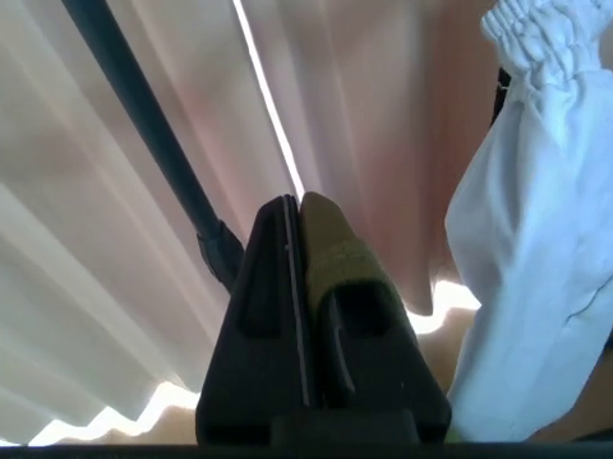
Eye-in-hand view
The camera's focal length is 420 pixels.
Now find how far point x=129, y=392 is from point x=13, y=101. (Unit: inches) 32.0 inches
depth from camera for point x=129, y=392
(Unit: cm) 102.5 centimeters
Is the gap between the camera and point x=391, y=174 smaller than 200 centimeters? yes
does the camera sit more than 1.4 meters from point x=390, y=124 no
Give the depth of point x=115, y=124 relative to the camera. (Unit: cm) 50.9 centimeters
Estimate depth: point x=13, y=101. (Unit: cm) 46.9 centimeters
